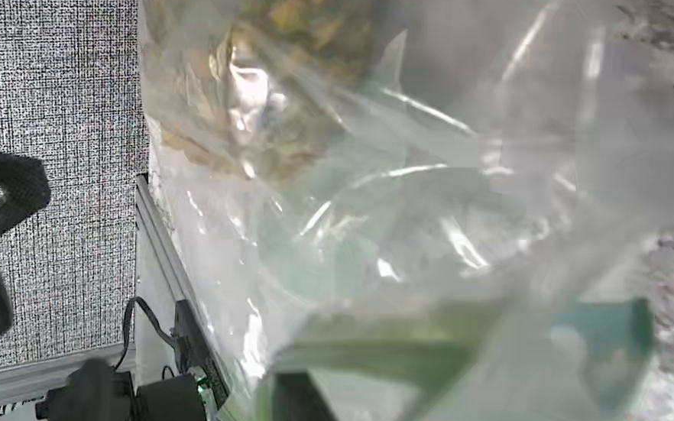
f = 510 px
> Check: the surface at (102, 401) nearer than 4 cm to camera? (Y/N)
N
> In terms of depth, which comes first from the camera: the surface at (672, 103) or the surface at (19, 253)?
surface at (672, 103)
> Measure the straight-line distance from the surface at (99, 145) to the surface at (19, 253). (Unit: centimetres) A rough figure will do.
18
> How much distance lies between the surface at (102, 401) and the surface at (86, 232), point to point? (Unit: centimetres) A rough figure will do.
68
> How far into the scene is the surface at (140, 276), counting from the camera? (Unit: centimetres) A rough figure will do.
74
